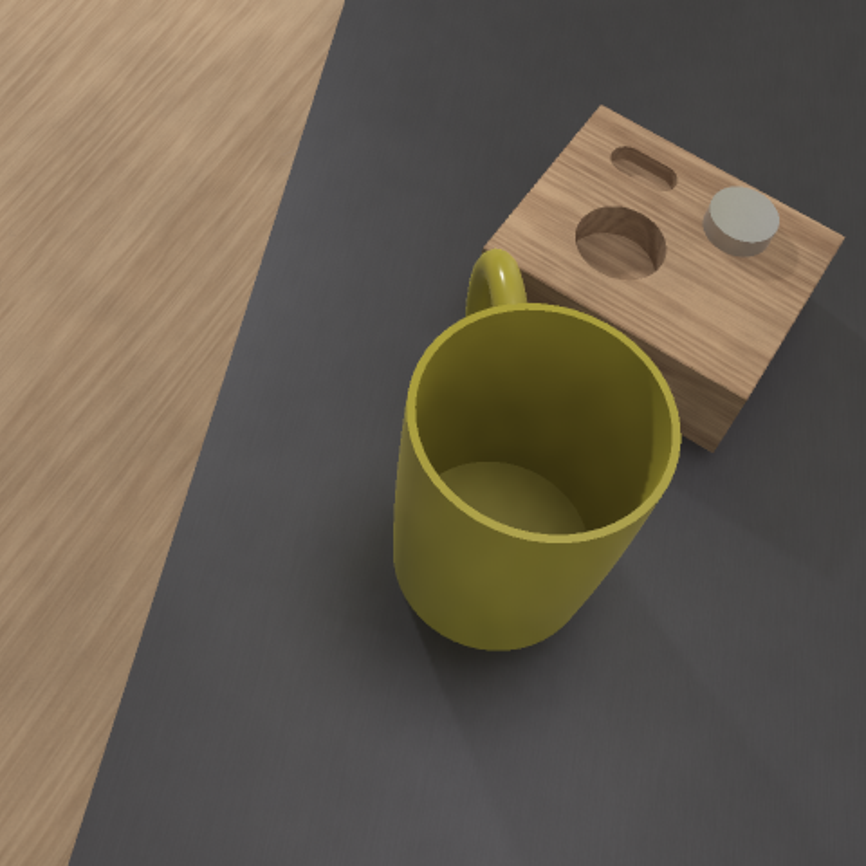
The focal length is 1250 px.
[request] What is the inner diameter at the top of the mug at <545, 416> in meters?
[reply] 0.066
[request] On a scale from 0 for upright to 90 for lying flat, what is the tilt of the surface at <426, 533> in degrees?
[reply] 2
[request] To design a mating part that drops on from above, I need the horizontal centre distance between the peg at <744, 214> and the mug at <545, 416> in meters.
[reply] 0.138
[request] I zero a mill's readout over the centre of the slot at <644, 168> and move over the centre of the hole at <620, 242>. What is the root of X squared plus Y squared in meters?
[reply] 0.035
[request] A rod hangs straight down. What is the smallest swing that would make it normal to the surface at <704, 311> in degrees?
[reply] 0
